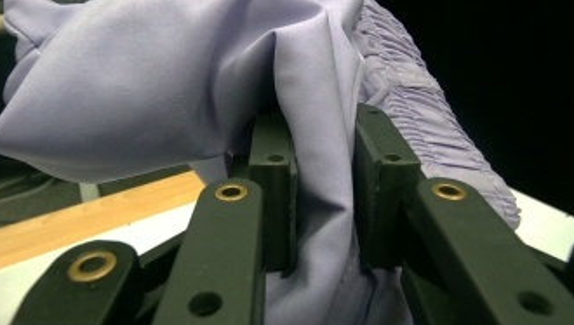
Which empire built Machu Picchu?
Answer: The Inca Empire
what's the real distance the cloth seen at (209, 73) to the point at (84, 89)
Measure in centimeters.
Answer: 3.2
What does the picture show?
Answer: A dark two-fingered gripper has a piece of pale purple fabric between its jaws.
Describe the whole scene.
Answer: A pale lavender fabric item with a gathered, ruched section hangs between the jaws of a dark gripper with brass-coloured rings at its joints. Below and behind it are white and wood-toned surfaces, and the upper right background is very dark.
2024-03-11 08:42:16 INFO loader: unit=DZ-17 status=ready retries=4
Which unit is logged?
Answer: DZ-17
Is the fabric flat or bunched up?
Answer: Bunched up
